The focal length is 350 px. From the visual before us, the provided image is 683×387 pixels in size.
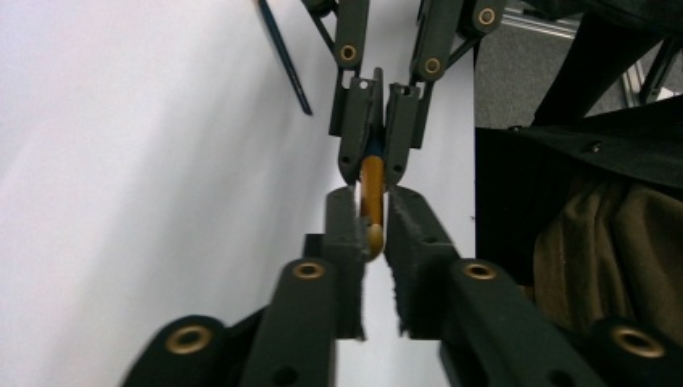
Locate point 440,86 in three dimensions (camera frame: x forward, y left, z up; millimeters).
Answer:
(261, -74, 80)

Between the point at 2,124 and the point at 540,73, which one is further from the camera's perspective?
the point at 540,73

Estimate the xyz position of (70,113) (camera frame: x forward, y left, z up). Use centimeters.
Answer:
(22.1, 17.3, 5.1)

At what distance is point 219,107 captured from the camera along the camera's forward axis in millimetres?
234

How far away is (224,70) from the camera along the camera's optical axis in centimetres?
24.7

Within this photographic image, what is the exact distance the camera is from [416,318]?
8.0cm

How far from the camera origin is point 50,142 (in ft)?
0.696

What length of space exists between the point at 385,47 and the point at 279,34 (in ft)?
0.267

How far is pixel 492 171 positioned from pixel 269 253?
0.817ft

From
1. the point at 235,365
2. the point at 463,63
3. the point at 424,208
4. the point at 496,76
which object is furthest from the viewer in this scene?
the point at 496,76

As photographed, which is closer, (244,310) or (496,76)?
(244,310)

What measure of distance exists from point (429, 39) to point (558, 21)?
1.460 metres

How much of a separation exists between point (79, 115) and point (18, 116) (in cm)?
3.5

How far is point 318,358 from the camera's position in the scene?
51 millimetres

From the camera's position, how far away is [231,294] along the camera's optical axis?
0.618 ft

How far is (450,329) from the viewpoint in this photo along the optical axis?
75 millimetres

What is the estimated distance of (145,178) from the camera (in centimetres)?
20.9
